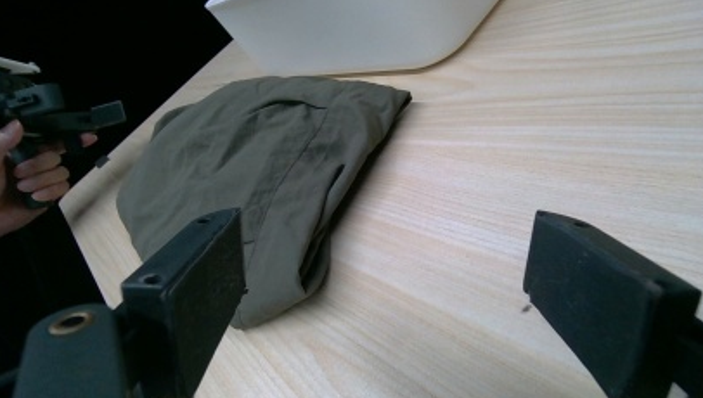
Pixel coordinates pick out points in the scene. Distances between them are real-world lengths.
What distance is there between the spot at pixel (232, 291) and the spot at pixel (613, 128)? around 155 mm
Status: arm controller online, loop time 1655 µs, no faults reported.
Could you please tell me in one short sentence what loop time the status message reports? The reported loop time is 1655 µs.
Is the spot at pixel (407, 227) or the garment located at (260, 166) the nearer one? the spot at pixel (407, 227)
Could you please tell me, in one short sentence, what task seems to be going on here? The robot seems to be handling a piece of fabric on a table.
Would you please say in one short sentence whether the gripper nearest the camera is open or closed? The gripper is open.
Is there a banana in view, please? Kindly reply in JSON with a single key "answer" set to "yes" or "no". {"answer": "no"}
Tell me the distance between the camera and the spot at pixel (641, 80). around 159 mm
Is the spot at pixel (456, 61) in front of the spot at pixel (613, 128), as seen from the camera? nope
